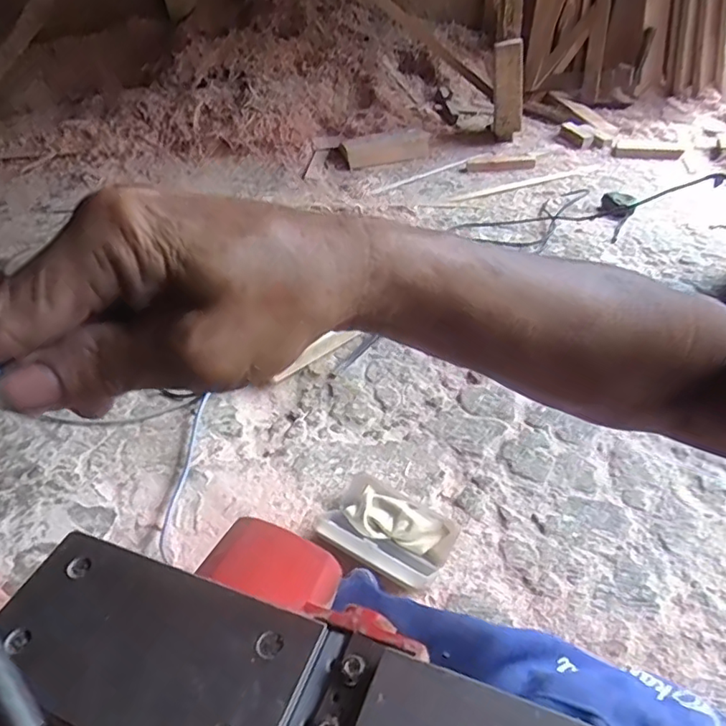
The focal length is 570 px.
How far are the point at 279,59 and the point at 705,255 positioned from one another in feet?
4.464

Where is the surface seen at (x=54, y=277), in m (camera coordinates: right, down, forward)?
(-0.090, -0.025, 0.168)

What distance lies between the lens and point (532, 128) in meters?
1.762

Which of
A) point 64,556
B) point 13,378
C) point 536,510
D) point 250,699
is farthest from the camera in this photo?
point 536,510

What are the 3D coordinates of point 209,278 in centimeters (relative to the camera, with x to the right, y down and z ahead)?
(-4.7, -2.6, 17.5)

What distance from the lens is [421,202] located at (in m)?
1.489

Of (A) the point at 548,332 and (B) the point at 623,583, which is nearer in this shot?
(A) the point at 548,332

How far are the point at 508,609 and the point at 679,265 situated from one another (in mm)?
894

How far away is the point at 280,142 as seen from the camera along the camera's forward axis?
1677 mm

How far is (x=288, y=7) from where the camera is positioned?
1.867 metres

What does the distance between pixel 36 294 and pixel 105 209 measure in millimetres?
32

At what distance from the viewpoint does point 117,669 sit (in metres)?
0.254

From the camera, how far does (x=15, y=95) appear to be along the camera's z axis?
80.05 inches

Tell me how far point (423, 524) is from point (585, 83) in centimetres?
170.1

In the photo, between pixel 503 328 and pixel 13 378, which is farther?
pixel 503 328

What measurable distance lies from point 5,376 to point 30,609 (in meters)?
0.165

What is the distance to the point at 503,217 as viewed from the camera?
54.72 inches

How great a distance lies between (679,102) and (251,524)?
2032mm

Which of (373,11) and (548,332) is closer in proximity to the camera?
(548,332)

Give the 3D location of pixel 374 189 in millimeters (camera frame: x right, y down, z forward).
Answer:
(32, -461, 1525)

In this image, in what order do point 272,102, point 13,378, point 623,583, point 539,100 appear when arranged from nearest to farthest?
1. point 13,378
2. point 623,583
3. point 272,102
4. point 539,100

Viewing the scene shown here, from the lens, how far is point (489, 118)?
6.054 feet

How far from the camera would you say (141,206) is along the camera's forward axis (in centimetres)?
17.3
